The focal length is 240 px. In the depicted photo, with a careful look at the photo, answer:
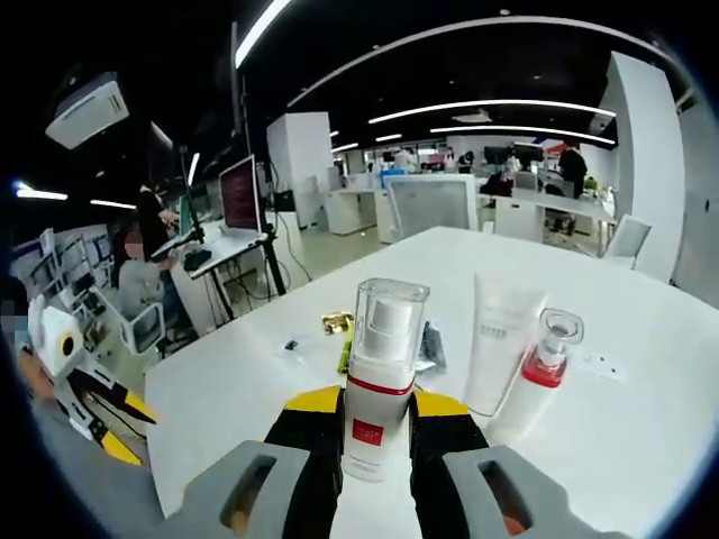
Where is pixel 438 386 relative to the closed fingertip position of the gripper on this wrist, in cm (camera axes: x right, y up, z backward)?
(7.5, -8.5, -16.0)

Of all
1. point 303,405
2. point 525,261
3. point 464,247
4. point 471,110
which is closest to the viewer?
point 303,405

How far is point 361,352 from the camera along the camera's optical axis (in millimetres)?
92

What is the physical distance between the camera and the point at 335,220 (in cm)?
379.3

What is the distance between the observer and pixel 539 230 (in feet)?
6.354

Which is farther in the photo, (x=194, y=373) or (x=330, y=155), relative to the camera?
(x=330, y=155)

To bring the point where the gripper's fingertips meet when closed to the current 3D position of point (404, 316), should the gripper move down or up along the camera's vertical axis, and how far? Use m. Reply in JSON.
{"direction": "up", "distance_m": 0.043}

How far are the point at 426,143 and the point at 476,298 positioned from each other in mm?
6200

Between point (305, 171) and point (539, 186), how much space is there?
4226mm

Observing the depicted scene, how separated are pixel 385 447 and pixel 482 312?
4.84 inches

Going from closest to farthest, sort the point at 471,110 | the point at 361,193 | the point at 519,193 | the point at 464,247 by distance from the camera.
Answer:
the point at 464,247 < the point at 519,193 < the point at 361,193 < the point at 471,110

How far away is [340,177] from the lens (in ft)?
12.337

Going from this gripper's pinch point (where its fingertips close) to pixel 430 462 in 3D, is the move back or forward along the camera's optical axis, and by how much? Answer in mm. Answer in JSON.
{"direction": "back", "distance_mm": 72}

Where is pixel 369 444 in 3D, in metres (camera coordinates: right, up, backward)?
(-0.003, -0.083, -0.101)

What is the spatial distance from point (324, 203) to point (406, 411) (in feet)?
13.777

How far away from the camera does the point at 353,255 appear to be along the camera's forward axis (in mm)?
2922

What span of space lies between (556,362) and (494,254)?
614 millimetres

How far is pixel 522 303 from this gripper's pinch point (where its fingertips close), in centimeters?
10.7

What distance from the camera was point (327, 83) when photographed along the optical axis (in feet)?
9.456

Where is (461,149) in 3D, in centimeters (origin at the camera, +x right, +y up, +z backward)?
(214.6, 326.0, -492.6)

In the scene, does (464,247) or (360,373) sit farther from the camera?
(464,247)

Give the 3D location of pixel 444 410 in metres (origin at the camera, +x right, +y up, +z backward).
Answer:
(0.028, -0.052, -0.083)

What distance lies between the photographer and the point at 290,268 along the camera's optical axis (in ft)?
6.831

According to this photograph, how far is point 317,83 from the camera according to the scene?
8.936 ft

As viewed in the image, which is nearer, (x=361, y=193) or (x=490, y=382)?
(x=490, y=382)

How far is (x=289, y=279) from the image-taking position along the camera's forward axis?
6.876 ft

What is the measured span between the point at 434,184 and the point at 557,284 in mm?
696
